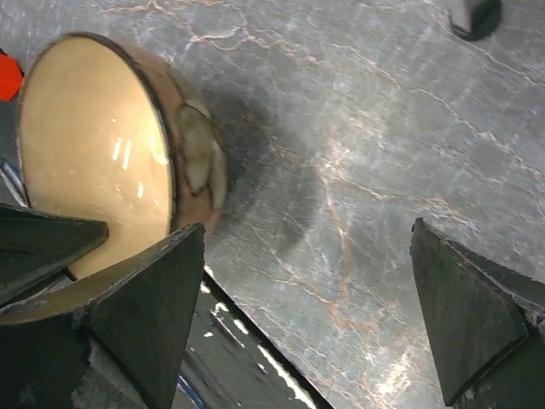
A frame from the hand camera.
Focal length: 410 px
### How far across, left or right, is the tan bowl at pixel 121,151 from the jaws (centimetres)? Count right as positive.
-11.3

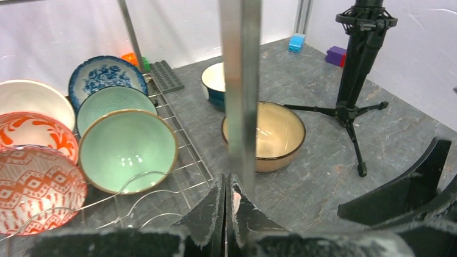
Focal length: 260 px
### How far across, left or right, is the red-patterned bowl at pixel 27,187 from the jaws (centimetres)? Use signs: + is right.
-25.5

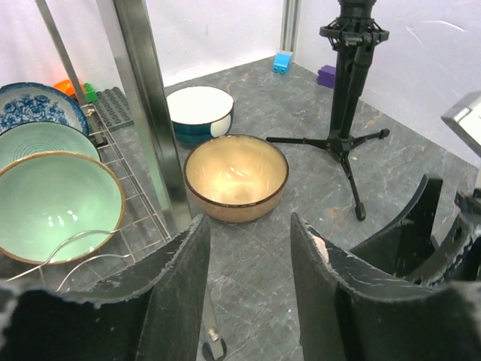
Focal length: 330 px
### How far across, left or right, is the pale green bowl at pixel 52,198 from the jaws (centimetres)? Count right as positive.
-20.1

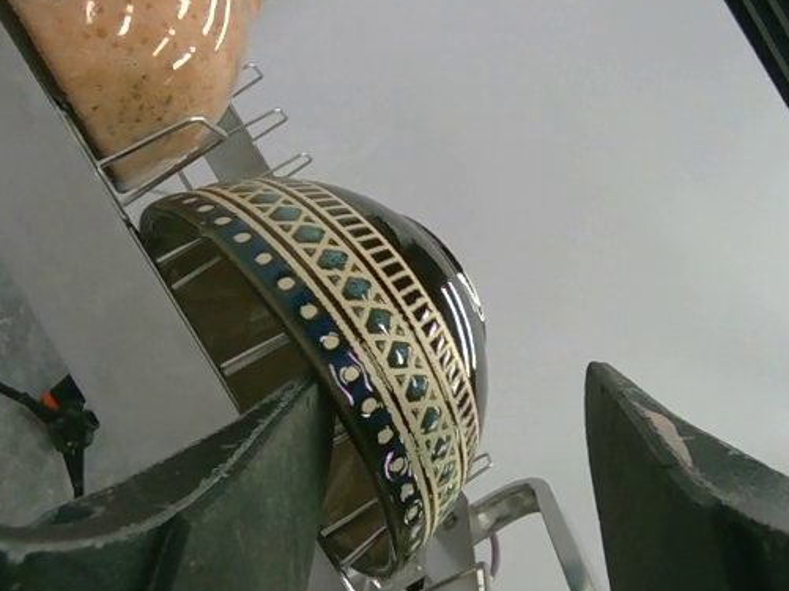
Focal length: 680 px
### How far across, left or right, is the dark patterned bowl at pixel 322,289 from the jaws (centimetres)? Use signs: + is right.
-2.6

